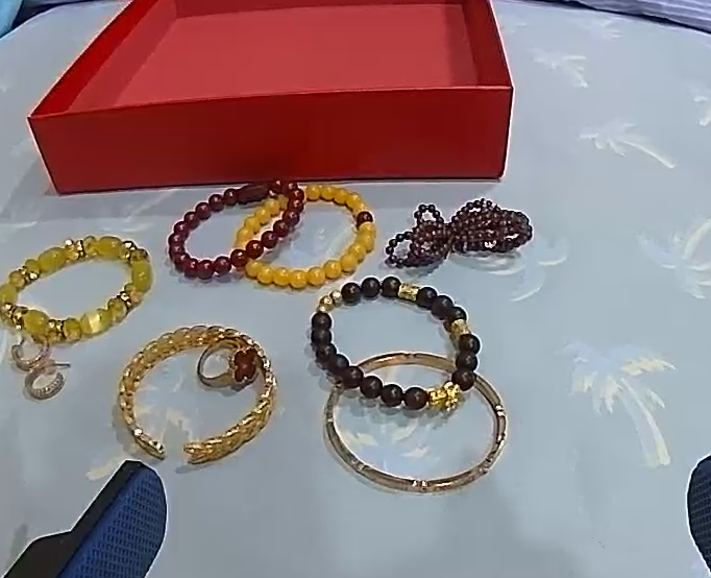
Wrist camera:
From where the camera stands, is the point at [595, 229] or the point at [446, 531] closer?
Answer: The point at [446, 531]
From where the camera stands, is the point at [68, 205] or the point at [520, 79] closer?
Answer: The point at [68, 205]
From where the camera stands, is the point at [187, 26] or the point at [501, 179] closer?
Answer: The point at [501, 179]
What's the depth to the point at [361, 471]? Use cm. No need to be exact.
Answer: 20 cm
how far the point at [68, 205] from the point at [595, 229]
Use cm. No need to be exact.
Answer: 27 cm
